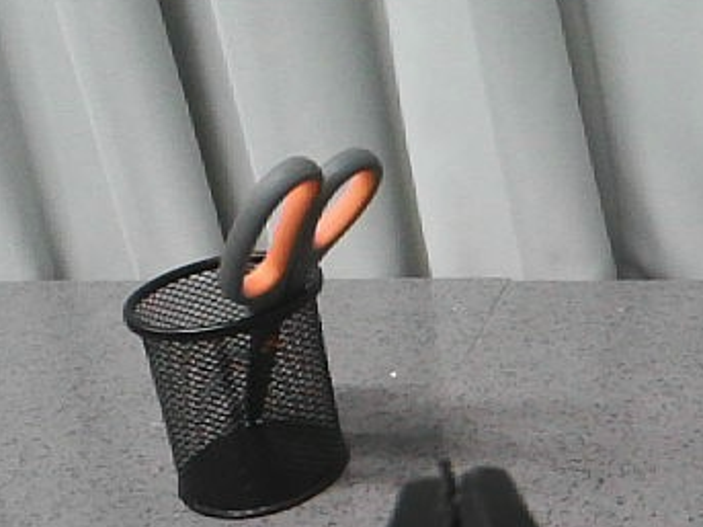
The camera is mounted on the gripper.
Which of point (671, 341) or point (142, 212) is the shorter distance from the camera? Answer: point (671, 341)
Which of point (367, 503) or point (513, 300) is the shorter distance from the camera? Answer: point (367, 503)
Which of point (80, 160) or point (443, 29) is the shorter distance from the camera? Answer: point (443, 29)
How far into the scene is point (31, 402), counting from the camera? Answer: 61.6 centimetres
I'm wondering how far point (671, 341) is from point (31, 402). Answer: 37.3 centimetres
